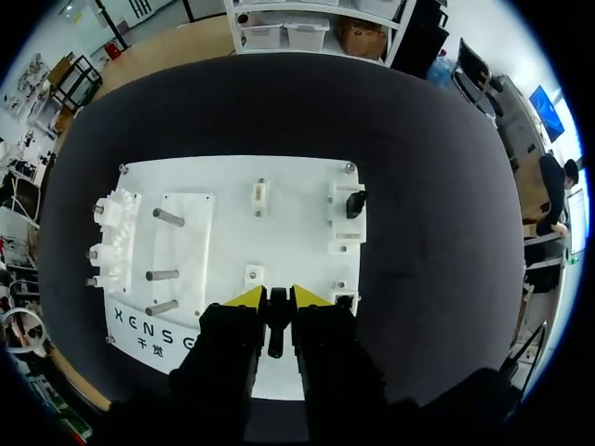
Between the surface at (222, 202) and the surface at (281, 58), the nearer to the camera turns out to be the surface at (222, 202).
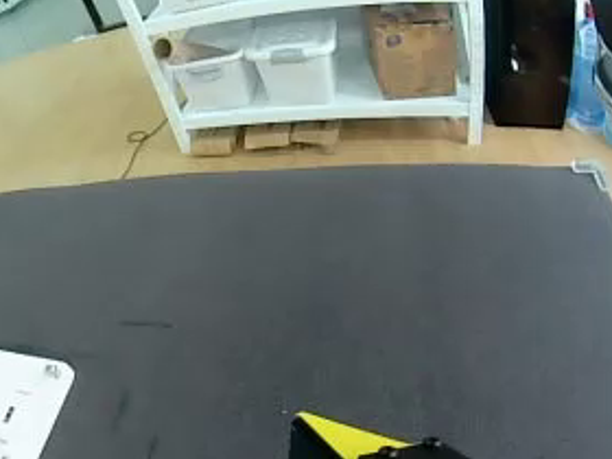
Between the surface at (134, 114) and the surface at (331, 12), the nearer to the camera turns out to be the surface at (331, 12).
